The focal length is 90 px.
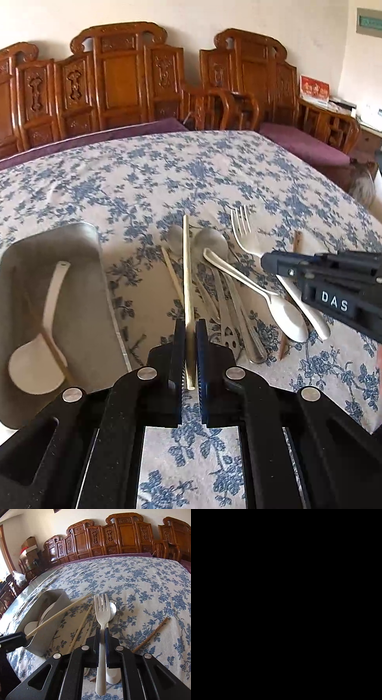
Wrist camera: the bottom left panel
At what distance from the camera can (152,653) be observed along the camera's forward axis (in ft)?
0.401

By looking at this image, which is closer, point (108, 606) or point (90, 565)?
point (108, 606)

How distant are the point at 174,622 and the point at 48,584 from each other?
2.024 feet

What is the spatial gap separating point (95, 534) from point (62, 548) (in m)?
0.680

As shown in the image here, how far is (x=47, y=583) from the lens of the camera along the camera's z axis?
21.28 inches

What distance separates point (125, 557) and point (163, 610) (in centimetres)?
47.7

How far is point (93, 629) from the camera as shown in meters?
0.199

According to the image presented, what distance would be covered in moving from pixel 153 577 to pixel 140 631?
0.800 ft

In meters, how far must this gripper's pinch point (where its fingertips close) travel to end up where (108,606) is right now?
0.048

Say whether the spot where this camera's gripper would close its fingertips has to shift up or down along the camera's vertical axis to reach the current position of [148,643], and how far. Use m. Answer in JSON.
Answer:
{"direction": "down", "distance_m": 0.032}

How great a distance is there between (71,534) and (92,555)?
1.884 feet

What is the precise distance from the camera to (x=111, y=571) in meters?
0.394

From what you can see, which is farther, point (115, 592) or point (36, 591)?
point (36, 591)

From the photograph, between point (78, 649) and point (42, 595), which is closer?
point (78, 649)

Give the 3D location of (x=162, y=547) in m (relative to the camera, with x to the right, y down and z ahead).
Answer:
(0.546, -0.491, 0.482)

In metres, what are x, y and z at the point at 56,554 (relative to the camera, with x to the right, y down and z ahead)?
(-0.772, -0.982, 1.468)

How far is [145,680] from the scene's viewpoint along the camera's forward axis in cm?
4.2

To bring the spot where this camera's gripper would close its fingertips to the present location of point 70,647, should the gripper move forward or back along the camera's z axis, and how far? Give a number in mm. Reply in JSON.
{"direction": "forward", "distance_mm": 51}

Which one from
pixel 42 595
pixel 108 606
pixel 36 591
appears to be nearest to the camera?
pixel 108 606

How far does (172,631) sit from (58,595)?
0.348 metres

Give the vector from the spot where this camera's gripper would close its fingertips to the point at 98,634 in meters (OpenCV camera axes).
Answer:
(-0.008, -0.007, -0.025)

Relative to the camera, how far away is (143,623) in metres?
0.172

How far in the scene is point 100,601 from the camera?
16.3 centimetres

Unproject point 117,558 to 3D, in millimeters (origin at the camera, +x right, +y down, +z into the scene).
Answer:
(141, -312, 542)

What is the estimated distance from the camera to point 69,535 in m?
1.175

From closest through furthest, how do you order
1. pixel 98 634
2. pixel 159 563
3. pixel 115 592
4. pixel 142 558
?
1. pixel 98 634
2. pixel 115 592
3. pixel 159 563
4. pixel 142 558

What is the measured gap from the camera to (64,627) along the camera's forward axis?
227mm
